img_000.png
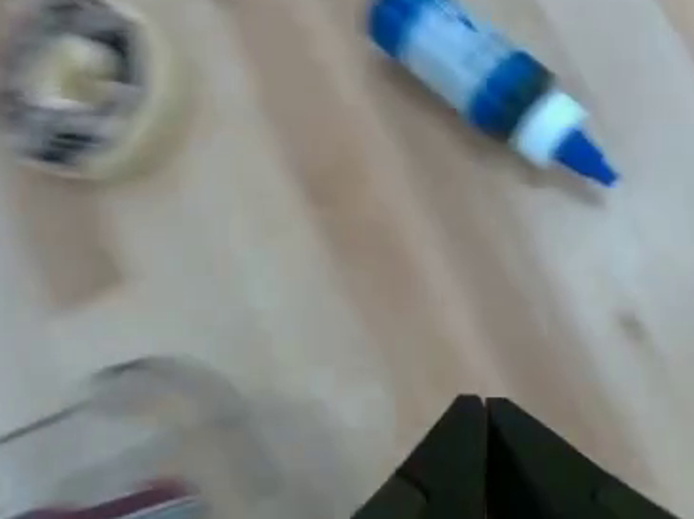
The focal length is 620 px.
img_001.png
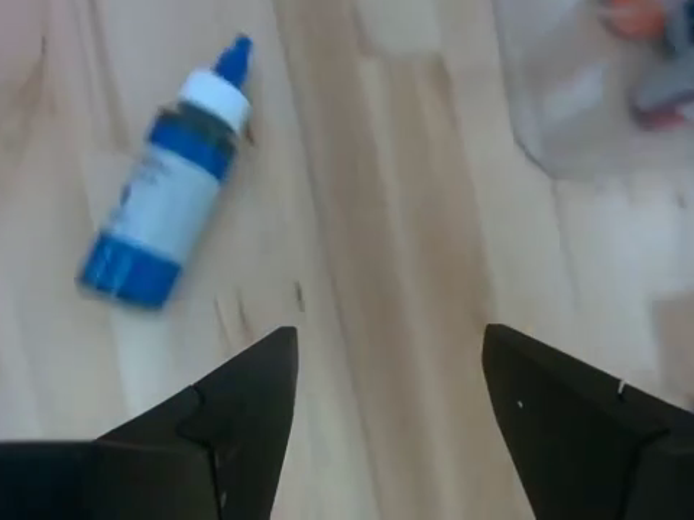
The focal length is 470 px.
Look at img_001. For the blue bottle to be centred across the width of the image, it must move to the right.
